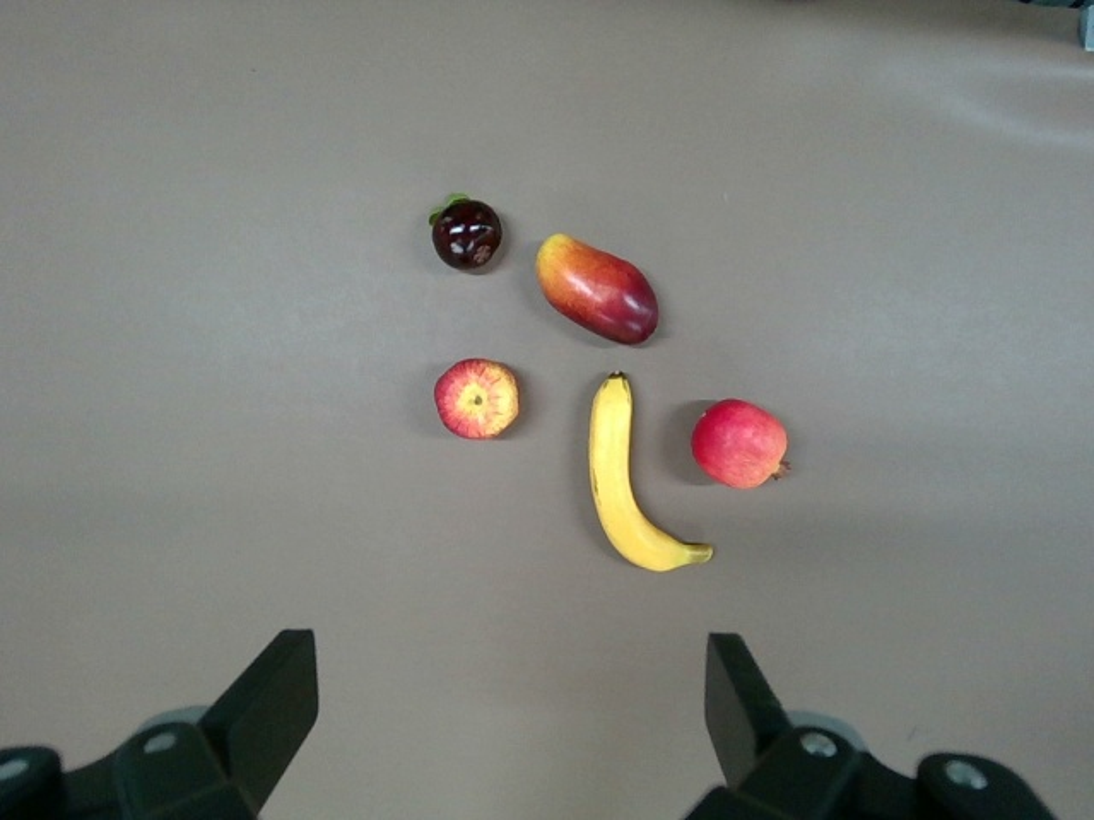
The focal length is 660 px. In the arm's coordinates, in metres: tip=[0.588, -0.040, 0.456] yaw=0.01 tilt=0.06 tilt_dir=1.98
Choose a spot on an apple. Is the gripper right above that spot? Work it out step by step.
Apple: at (476, 393)
Where the gripper would land: (554, 468)
Offset right in the image ≈ -0.063 m
Offset up in the image ≈ 0.072 m
Image right, in the arm's axes = (cos(yaw), sin(yaw)) = (cos(0.01), sin(0.01)) = (1.000, 0.010)
Image up, in the arm's axes = (-sin(yaw), cos(yaw)) = (-0.010, 1.000)
Move = offset right * image right + offset up * image up = -0.063 * (1.000, 0.010) + 0.072 * (-0.010, 1.000) = (-0.064, 0.071) m
New position = tip + move = (0.588, -0.040) + (-0.064, 0.071) = (0.524, 0.031) m
Length of the move = sqrt((-0.064)^2 + 0.071^2) = 0.096 m
Lined up (within 0.02 m)? 0.096 >= 0.02, so no
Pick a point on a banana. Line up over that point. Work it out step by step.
Banana: at (640, 542)
Where the gripper would land: (554, 468)
Offset right in the image ≈ 0.075 m
Offset up in the image ≈ -0.063 m
Image right, in the arm's axes = (cos(yaw), sin(yaw)) = (cos(0.01), sin(0.01)) = (1.000, 0.010)
Image up, in the arm's axes = (-sin(yaw), cos(yaw)) = (-0.010, 1.000)
Move = offset right * image right + offset up * image up = 0.075 * (1.000, 0.010) + (-0.063) * (-0.010, 1.000) = (0.076, -0.062) m
New position = tip + move = (0.588, -0.040) + (0.076, -0.062) = (0.664, -0.102) m
Length of the move = sqrt(0.076^2 + (-0.062)^2) = 0.098 m
Lined up to begin with (within 0.02 m)? 0.098 >= 0.02, so no
